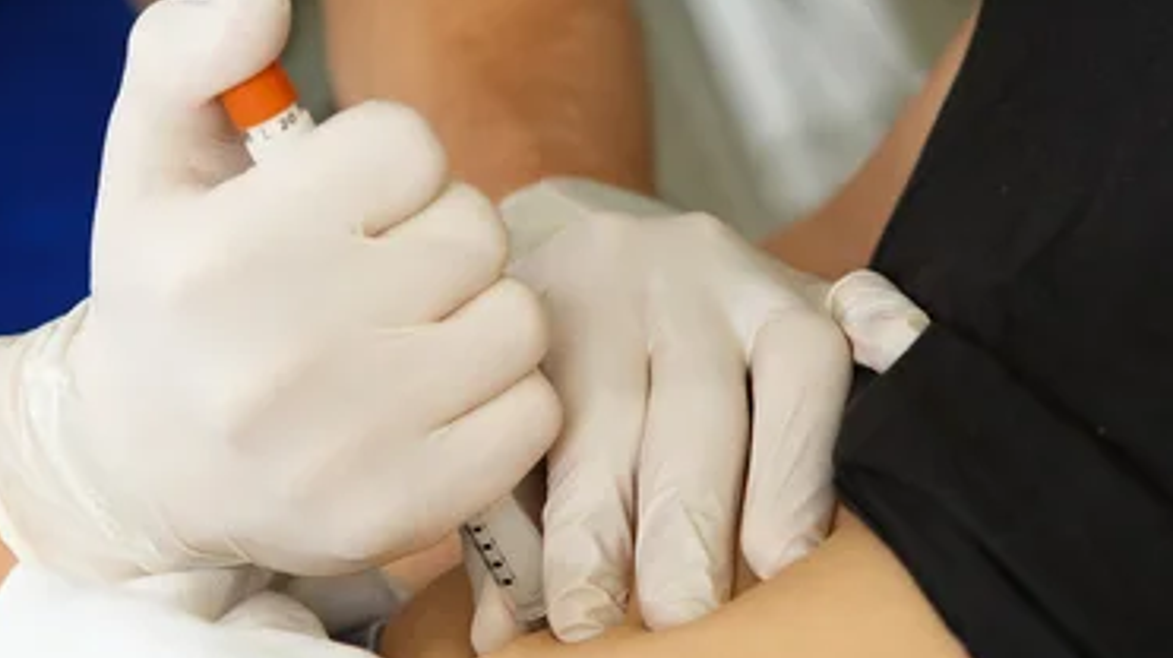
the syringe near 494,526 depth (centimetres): 59.8
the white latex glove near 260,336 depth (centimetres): 56.9
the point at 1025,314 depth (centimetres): 53.9
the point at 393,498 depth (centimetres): 58.0
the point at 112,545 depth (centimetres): 60.0
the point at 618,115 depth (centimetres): 80.1
